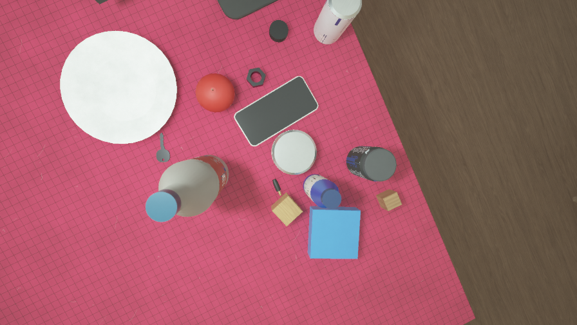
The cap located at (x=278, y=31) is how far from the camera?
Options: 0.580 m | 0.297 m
0.580 m
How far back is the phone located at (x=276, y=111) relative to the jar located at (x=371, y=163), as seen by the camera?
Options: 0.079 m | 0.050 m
0.079 m
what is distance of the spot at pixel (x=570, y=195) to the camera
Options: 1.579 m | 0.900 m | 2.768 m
1.579 m
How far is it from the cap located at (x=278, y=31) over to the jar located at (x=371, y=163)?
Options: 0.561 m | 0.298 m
0.298 m
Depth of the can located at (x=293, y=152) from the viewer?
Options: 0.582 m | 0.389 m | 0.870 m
0.582 m
